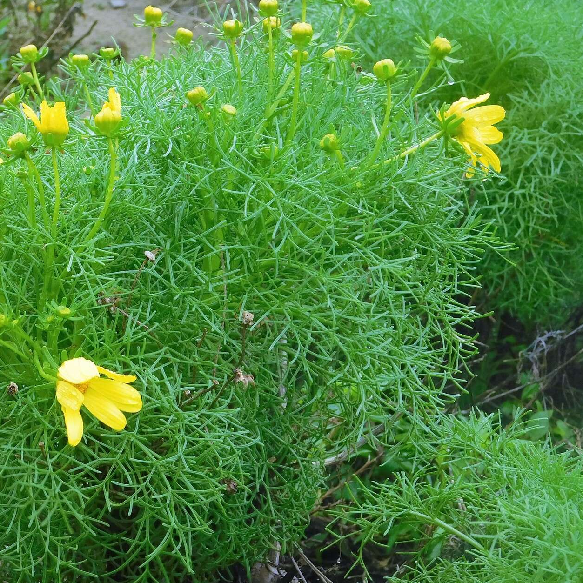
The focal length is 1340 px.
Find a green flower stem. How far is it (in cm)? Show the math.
Position in the image: (108, 193)
Edges: (88, 243), (116, 143)
Size in pixels = √((116 − 88)² + (243 − 143)²) = 104 px
Actual size ≈ 5.7 cm
Depth = focal length × actual size ÷ size in pixels = 1340 × 5.7 ÷ 104 = 73.4 cm
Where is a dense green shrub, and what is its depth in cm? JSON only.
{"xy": [116, 284], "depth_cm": 75.4}
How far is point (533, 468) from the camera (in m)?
0.809
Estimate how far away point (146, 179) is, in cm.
81.1
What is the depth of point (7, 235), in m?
0.768
